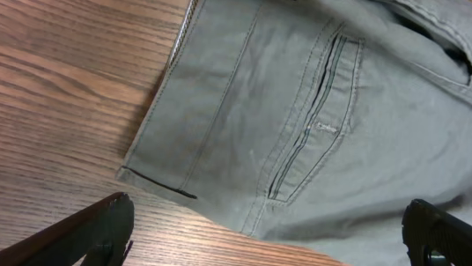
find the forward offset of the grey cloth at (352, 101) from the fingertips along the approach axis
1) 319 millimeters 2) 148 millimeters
2
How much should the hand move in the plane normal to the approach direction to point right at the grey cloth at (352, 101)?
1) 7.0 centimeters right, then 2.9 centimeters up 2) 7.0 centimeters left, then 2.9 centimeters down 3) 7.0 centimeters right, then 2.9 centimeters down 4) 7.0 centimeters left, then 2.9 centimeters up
3
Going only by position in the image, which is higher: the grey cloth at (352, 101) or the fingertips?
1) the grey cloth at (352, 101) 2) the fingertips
1
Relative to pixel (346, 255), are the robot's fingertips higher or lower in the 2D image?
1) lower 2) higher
2
